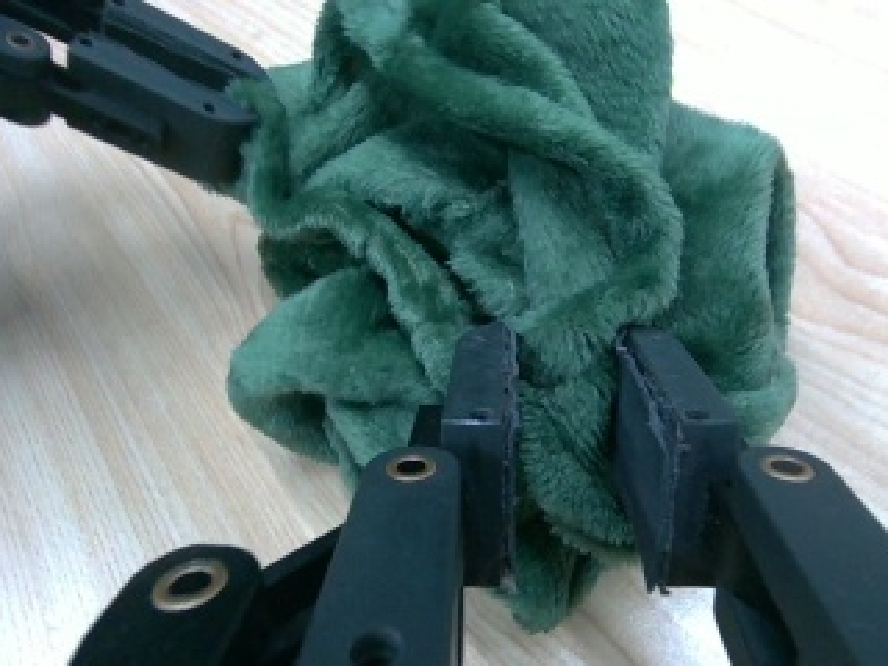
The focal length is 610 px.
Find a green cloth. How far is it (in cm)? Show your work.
Location: (487, 181)
Opposite edges: (270, 314), (786, 314)
Size in the image = 786 − 270 = 516 px
True size ≈ 10.6 cm
Distance = focal length × true size / size in the image = 610 × 10.6 / 516 = 12.5 cm
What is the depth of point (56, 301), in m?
0.220
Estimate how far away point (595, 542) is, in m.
0.094
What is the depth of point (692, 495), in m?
0.072
